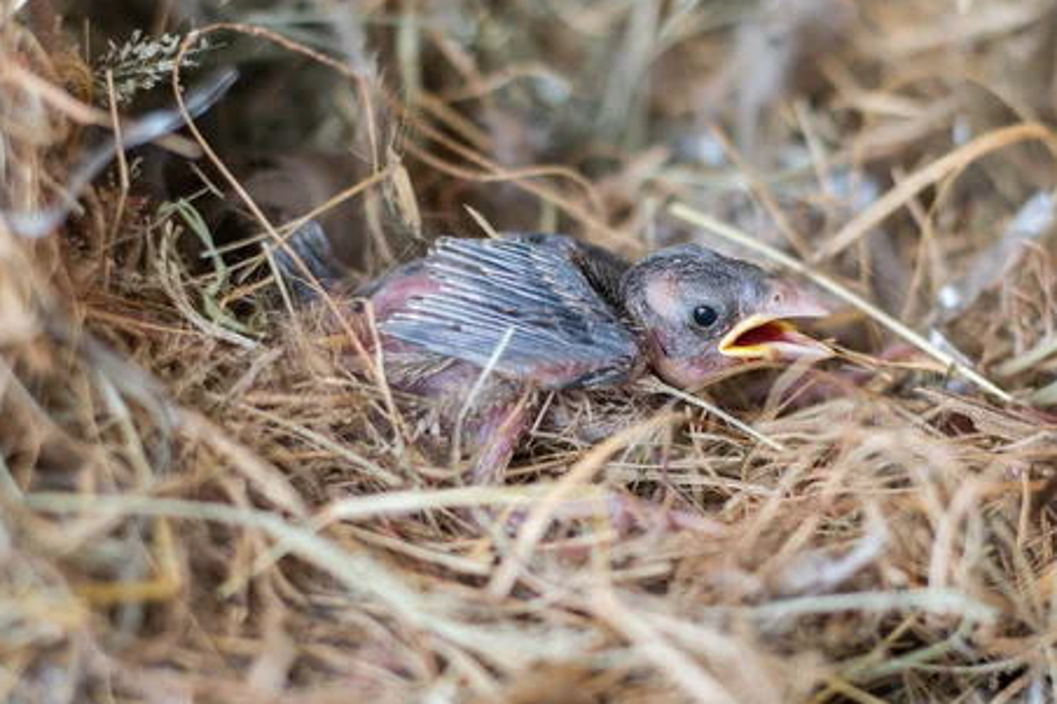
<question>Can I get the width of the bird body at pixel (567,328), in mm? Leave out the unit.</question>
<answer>29</answer>
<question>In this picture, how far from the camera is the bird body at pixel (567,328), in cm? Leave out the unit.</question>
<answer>19.7</answer>
